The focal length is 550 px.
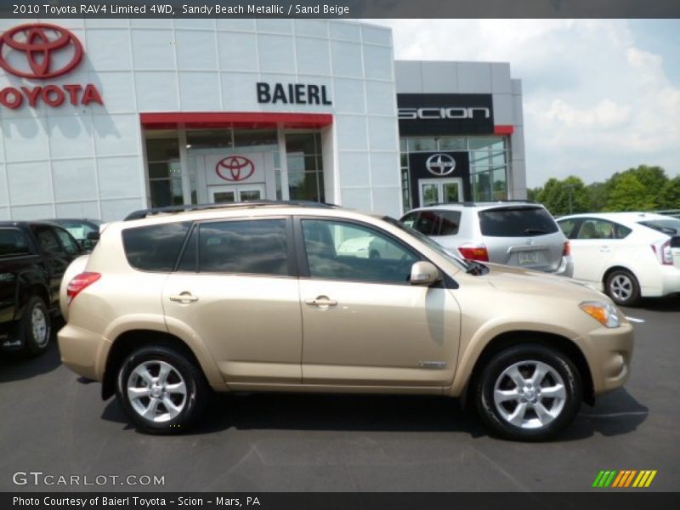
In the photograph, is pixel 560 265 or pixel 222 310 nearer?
pixel 222 310

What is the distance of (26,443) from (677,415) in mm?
5101

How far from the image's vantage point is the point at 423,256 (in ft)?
13.4

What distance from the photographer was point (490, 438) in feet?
13.2

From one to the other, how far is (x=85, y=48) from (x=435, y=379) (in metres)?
18.2

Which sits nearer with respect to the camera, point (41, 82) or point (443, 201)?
point (41, 82)

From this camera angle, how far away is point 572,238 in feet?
32.1

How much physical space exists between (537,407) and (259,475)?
2.00m

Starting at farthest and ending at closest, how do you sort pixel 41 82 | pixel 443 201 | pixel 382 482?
1. pixel 443 201
2. pixel 41 82
3. pixel 382 482

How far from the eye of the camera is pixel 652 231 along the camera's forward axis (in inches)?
334

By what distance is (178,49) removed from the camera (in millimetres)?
18359

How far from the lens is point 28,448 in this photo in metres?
4.11

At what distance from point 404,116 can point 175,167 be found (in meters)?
11.6

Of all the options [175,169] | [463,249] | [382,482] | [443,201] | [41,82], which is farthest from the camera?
[443,201]

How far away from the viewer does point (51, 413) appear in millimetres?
4855

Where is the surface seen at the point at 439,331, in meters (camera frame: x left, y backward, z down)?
(-0.71, -3.91, 0.55)

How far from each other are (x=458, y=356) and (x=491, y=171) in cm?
2716

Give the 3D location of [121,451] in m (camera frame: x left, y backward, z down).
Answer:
(1.60, -3.99, 1.44)

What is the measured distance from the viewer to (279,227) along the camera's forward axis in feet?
14.0

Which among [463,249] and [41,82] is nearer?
[463,249]

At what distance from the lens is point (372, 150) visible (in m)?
21.4

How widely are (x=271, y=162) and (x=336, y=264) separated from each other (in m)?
18.3

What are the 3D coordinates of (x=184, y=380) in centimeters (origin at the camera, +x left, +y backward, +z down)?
(118, -417, 96)
